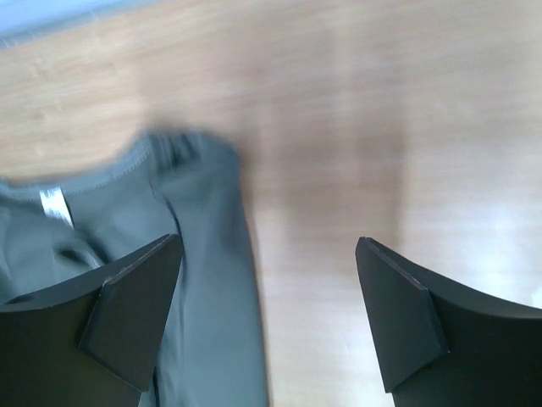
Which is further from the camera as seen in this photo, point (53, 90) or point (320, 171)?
point (53, 90)

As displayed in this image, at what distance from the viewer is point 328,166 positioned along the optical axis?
0.557 ft

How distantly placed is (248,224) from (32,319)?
134mm

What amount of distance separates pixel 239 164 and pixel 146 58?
85 mm

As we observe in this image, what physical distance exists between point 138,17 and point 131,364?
18.4cm

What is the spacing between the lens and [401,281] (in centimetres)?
9.8

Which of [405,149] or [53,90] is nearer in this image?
[405,149]

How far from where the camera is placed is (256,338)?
19.9cm

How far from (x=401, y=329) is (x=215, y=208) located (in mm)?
118

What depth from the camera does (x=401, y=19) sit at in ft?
0.489

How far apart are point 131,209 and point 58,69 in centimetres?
10.5

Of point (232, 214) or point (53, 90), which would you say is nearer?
point (232, 214)

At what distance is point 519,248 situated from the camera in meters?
0.148

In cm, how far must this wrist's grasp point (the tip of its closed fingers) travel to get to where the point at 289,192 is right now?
3.9

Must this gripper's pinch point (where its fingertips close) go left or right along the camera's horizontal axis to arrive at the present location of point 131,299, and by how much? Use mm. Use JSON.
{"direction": "left", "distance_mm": 39}

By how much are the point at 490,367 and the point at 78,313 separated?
84 millimetres

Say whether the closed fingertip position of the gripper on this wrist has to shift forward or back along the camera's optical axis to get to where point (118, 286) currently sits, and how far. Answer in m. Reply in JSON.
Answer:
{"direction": "back", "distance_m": 0.059}

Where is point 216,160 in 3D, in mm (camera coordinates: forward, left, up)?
(186, 31, 24)

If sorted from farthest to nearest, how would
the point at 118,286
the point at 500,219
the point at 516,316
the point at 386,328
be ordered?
the point at 500,219 > the point at 386,328 > the point at 118,286 > the point at 516,316

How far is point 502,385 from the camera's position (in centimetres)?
6.0

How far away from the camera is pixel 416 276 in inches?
3.73

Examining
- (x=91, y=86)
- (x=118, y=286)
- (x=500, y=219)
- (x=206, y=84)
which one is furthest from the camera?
(x=91, y=86)

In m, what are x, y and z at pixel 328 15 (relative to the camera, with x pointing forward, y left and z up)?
(0.159, -0.027, 0.090)

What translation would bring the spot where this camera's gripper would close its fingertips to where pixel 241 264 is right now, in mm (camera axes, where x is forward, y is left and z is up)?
(39, 15, -17)

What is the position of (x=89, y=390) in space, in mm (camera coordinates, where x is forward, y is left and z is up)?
(80, 45, -46)

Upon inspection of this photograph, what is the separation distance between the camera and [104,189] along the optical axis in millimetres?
216

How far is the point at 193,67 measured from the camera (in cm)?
18.5
